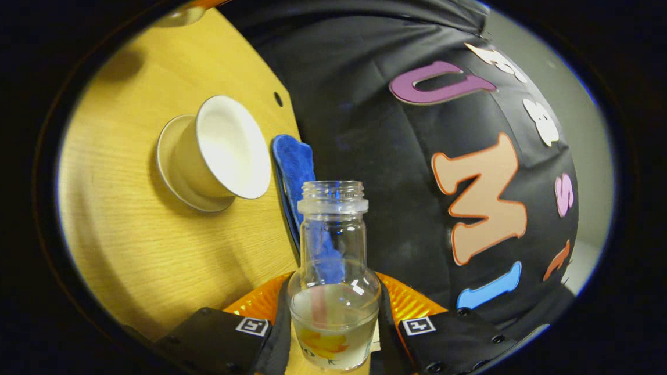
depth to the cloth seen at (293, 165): 14in
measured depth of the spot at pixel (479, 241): 17in
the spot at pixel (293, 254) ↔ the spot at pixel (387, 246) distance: 13in
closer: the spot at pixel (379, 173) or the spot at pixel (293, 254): the spot at pixel (293, 254)
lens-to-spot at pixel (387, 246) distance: 20in
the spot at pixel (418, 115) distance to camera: 20in
